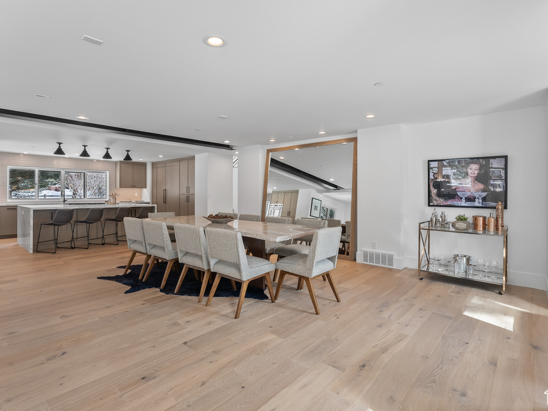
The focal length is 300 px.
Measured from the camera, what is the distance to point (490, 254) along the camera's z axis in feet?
14.4

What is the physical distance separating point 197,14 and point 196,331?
2.41m

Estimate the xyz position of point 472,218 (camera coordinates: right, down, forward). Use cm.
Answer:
(287, 19, 446)

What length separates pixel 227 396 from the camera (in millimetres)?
1745

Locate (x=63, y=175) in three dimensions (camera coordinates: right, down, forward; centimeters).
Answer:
(-634, -90, 877)

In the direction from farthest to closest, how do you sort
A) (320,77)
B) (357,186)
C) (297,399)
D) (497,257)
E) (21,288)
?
(357,186)
(497,257)
(21,288)
(320,77)
(297,399)

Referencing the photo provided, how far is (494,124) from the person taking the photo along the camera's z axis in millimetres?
4274

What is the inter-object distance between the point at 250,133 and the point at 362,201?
2.40m

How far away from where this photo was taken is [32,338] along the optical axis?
2.36 metres

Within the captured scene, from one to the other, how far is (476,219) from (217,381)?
3.99 m

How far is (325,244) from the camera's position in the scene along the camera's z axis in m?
3.02

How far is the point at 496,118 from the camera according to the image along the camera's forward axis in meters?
4.26

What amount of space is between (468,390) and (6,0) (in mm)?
3658

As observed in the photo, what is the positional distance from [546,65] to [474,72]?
21.3 inches

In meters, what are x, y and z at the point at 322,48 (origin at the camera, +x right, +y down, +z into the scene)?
(0.39, -1.26, 2.42)

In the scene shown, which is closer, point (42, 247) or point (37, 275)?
point (37, 275)

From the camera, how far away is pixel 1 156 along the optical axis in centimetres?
764

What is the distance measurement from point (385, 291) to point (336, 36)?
293 centimetres

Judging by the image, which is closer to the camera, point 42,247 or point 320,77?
point 320,77

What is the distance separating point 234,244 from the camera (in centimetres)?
283

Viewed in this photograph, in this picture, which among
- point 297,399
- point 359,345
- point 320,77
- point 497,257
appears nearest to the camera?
point 297,399

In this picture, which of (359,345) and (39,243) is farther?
(39,243)

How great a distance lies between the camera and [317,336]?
8.29ft
